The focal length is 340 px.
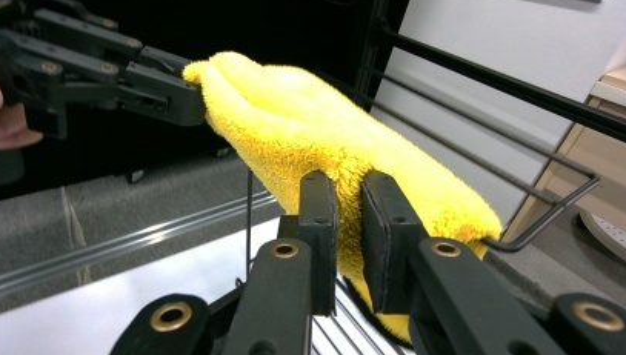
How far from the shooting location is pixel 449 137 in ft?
4.746

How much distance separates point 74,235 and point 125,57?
1.305m

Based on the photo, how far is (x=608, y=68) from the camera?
3.218 feet

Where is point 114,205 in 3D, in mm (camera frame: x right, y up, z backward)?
(-806, -112, -1356)

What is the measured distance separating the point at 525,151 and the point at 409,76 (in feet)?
1.936

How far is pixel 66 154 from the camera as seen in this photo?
1.244 meters

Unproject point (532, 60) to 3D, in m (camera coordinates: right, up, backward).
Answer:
(0.735, 0.391, -1.101)

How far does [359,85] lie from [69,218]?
1.241 meters

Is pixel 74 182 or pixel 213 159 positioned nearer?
pixel 74 182

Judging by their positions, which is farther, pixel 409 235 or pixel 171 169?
pixel 171 169

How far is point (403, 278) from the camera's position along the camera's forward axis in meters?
0.078

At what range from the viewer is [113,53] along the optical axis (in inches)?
7.38

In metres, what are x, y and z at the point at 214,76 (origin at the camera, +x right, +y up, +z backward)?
(-0.050, 0.052, -0.171)

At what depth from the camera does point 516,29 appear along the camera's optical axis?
111.7cm

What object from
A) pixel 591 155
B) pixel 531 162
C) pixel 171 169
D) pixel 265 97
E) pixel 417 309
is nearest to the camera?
pixel 417 309

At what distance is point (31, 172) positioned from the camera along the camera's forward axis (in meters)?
1.224

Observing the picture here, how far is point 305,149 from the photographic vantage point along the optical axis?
0.115 meters

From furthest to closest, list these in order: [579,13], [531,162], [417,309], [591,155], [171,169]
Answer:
[171,169]
[531,162]
[591,155]
[579,13]
[417,309]

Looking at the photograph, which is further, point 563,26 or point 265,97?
point 563,26

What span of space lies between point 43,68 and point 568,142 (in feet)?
4.493

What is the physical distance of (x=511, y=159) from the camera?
125.7 cm

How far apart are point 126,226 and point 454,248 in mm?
1430

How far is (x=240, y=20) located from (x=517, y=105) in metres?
1.038
